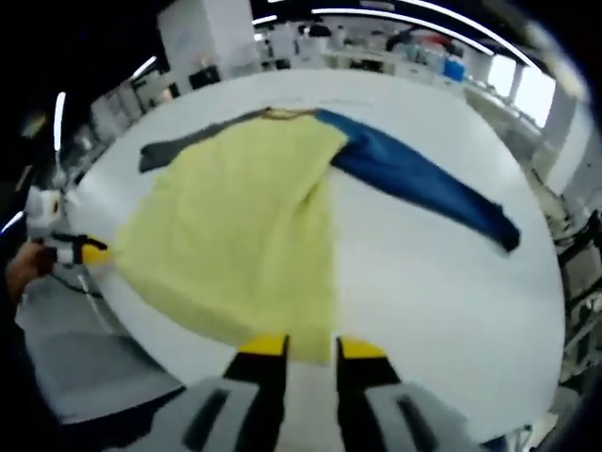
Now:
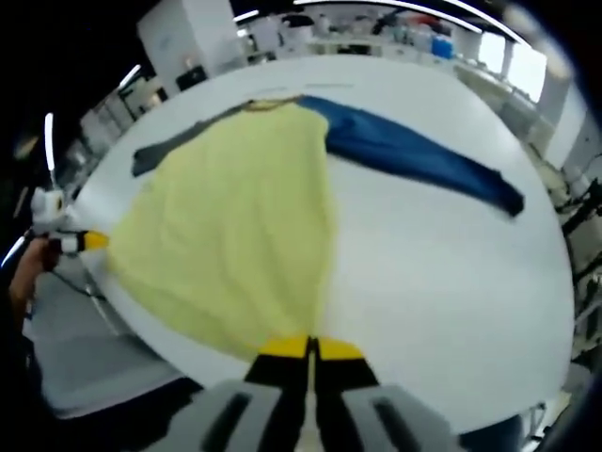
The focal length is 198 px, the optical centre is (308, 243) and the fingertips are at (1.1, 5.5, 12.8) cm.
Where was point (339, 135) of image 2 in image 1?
[352, 152]
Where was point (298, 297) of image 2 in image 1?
[307, 303]
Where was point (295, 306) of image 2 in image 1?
[304, 311]
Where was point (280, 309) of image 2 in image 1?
[290, 312]
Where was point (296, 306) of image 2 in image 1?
[305, 311]
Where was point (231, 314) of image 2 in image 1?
[243, 314]
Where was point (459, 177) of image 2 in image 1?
[460, 207]
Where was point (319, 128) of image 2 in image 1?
[334, 143]
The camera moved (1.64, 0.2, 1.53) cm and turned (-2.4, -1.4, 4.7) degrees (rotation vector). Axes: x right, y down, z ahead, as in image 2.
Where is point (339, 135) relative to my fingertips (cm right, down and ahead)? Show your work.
Match in image 1: (352, 152)
Lens distortion: noticeable, but triangulation still works here
With the camera's turn undone = (352, 152) rotated by (2.4, 1.4, -4.7) degrees = (350, 138)
Shift in x = 350 - 339 = 11 px
Pixels from centre = 350 - 308 = 42 px
Depth = (focal length * move right - pixels from centre * move ahead) / shift = (198 * 1.64 - 42 * 1.53) / 11 = (324.72 - 64.26) / 11 = 260.46 / 11 = 23.7 cm
Right of the camera ≈ 4.1 cm
Down from the camera ≈ -14.7 cm
Offset = (right, down, depth) - fingertips = (4.1, -14.7, 23.7) - (1.1, 5.5, 12.8) = (3.0, -20.2, 10.9) cm
Between the fingers? no
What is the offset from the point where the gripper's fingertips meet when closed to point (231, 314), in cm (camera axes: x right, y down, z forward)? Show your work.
Match in image 1: (243, 314)
Lens distortion: too large to triangulate
Depth ≈ 13.6 cm
Right of the camera ≈ -5.8 cm
Down from the camera ≈ 5.4 cm
Offset = (right, down, depth) - fingertips = (-5.8, 5.4, 13.6) - (1.1, 5.5, 12.8) = (-6.9, -0.1, 0.8) cm
Between the fingers? no
